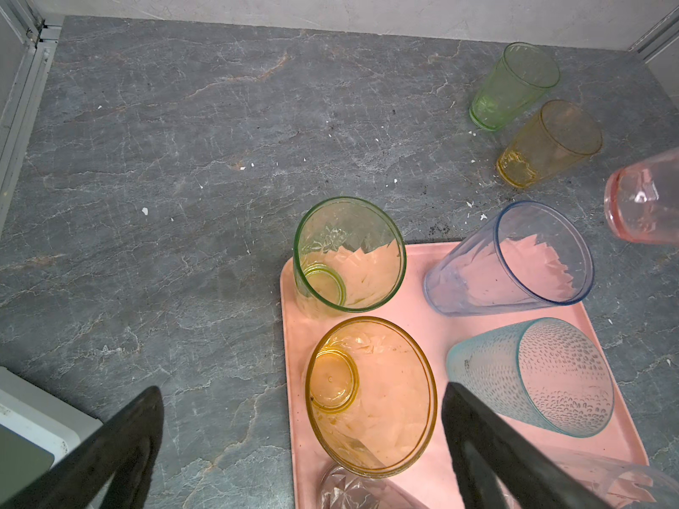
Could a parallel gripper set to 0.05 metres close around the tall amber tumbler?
No.
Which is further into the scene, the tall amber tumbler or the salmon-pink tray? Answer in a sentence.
Comparing the tall amber tumbler with the salmon-pink tray, the object at greater depth is the tall amber tumbler.
